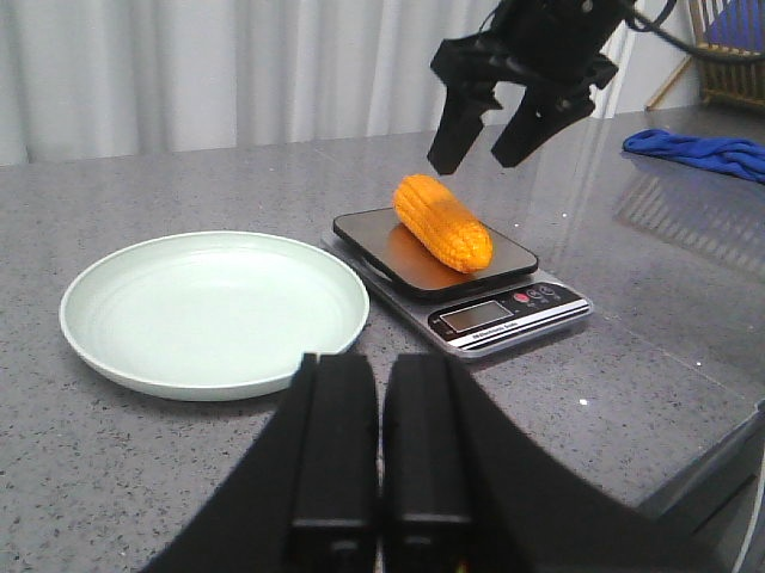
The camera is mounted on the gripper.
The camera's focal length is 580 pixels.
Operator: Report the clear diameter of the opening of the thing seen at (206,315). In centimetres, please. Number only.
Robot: 18.9
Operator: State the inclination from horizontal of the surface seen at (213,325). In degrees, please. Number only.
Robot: 1
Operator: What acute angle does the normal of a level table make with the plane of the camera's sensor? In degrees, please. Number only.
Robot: 30
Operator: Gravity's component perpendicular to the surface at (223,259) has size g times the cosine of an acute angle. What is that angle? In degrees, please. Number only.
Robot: 23
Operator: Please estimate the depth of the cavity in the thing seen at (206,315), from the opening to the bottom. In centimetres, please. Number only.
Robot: 2.2
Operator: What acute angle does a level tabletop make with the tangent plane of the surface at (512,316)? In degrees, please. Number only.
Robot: 2
